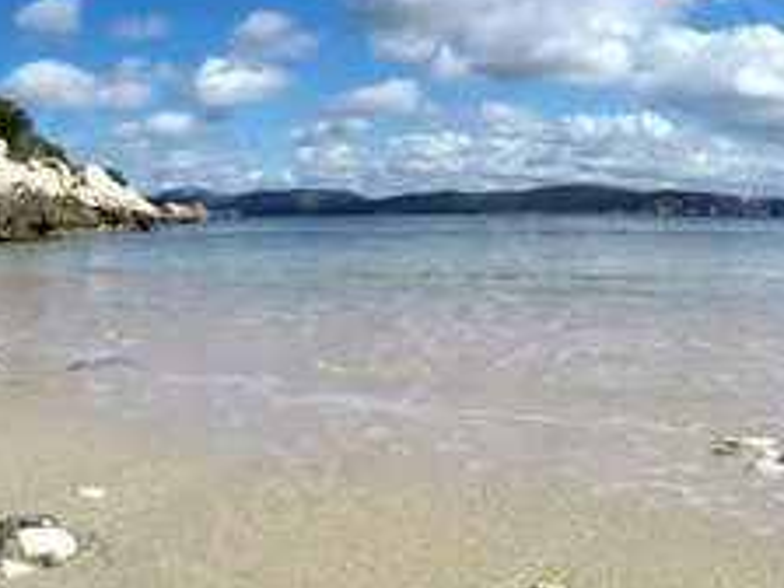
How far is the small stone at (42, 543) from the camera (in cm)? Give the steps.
Edge pixels: (17, 545), (78, 545)
Actual span ≈ 23.8 cm
Apparent span = 78 − 17 = 61 px
Focal length ≈ 1040 px
Depth = focal length × actual span / apparent span = 1040 × 23.8 / 61 = 405.8 cm
